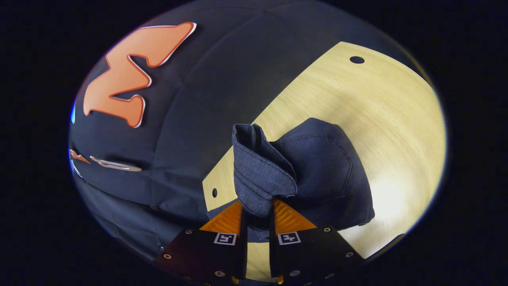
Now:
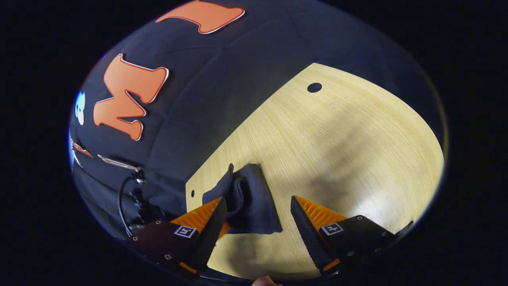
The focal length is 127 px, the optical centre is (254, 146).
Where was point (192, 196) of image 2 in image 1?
[214, 196]
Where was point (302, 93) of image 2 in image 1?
[346, 63]
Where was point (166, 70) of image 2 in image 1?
[194, 24]
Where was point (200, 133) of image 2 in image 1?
[227, 110]
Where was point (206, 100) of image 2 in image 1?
[241, 62]
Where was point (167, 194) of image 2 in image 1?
[180, 196]
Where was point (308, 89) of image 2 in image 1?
[352, 61]
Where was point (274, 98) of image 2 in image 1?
[314, 68]
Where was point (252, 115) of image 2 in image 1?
[291, 87]
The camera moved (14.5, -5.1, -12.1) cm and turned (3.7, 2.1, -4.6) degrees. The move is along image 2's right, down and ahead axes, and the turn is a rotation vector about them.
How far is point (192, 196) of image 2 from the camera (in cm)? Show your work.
In image 1: (214, 196)
Lens distortion: too large to triangulate
Depth: about 68.7 cm
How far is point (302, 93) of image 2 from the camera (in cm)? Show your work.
In image 1: (346, 63)
Lens distortion: too large to triangulate
Depth: about 39.0 cm
